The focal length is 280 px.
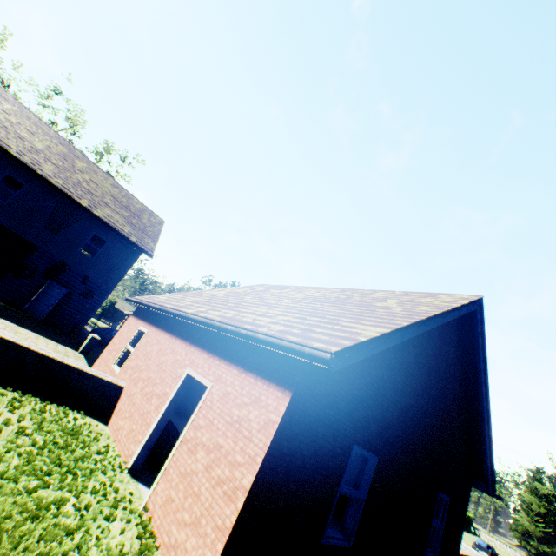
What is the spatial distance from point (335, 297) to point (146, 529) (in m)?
7.28

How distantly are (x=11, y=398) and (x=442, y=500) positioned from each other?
38.3 ft

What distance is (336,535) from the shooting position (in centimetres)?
502

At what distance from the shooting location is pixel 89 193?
741 inches

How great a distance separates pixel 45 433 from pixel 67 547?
2.77 m

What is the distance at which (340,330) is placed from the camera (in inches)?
194

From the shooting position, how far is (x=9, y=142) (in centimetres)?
1578

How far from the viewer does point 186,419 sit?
12.9 m

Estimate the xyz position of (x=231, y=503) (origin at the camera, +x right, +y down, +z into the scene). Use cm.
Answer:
(-62, 302, 373)

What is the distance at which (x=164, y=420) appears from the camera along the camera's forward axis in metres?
6.06

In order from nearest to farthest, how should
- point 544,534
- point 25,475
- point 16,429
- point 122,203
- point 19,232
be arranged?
point 25,475, point 16,429, point 19,232, point 122,203, point 544,534

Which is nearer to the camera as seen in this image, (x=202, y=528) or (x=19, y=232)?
(x=202, y=528)

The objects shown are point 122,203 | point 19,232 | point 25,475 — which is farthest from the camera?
point 122,203

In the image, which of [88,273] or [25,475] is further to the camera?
[88,273]

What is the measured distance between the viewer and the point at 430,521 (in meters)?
7.49

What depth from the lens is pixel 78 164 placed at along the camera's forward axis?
20203mm

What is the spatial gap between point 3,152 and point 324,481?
70.4 feet

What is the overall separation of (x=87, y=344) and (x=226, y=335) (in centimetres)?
1126

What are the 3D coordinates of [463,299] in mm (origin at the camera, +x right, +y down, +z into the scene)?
(5272, 605, 7902)

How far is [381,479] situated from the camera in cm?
585

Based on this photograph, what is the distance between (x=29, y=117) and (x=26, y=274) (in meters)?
11.5

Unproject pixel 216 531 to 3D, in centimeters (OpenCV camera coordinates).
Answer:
(-80, 330, 362)

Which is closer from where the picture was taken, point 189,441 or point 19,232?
point 189,441
